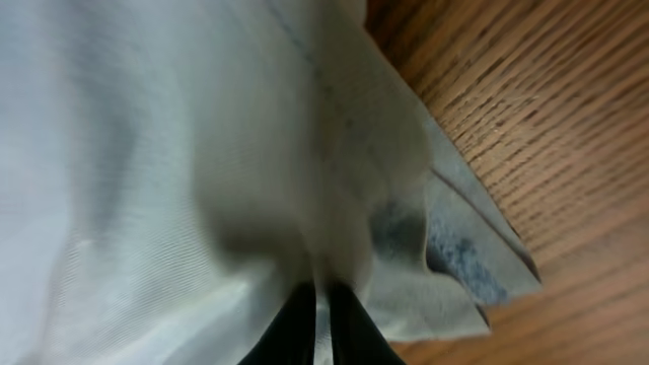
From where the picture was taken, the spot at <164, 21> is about 0.07 meters away.
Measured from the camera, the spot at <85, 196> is 0.10 meters away.
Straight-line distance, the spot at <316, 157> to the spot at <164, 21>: 0.05 meters.
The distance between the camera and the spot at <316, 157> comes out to 0.09 meters.
